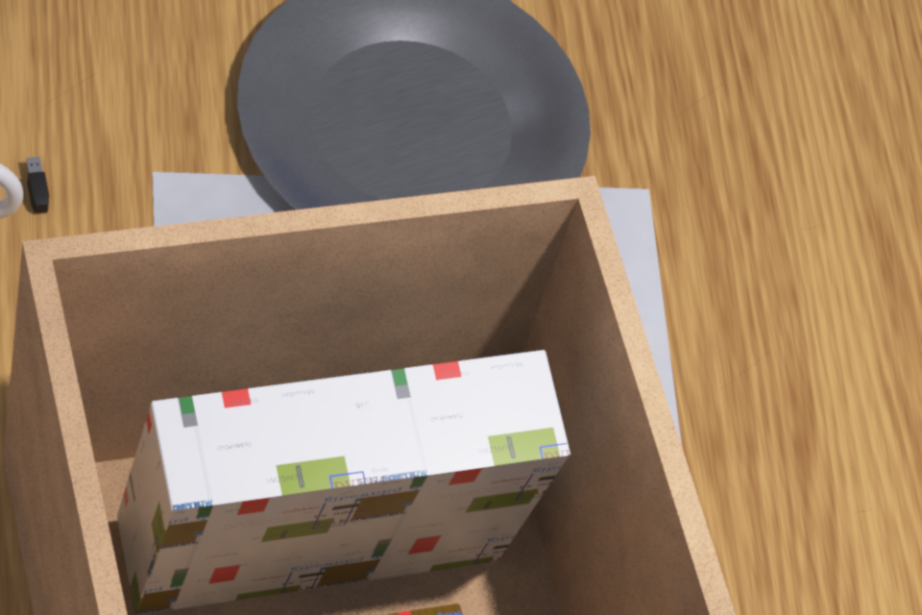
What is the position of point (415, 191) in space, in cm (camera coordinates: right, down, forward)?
(-2.7, -6.9, 182.4)

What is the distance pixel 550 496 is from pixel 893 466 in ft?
0.743

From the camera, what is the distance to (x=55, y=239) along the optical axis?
1.507 m

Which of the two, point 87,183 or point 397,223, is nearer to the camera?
point 397,223

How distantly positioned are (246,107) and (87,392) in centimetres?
26.7

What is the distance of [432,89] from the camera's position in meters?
1.866

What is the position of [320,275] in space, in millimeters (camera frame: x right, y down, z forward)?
(-73, -17, 1577)

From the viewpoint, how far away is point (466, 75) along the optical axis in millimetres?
1877

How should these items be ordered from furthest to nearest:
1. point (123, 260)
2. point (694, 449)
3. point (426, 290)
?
1. point (694, 449)
2. point (426, 290)
3. point (123, 260)

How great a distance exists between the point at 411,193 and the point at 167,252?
326 millimetres

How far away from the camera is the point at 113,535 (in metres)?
1.669

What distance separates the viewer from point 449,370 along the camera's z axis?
1554mm

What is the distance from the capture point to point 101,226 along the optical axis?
177.8cm

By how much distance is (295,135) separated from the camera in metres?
1.825

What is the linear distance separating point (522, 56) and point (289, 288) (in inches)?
14.08

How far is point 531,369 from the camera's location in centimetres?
156.3

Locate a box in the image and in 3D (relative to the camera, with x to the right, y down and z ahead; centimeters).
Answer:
[337,479], at (-6.2, 8.6, 151.7)

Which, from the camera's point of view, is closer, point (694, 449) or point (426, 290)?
point (426, 290)
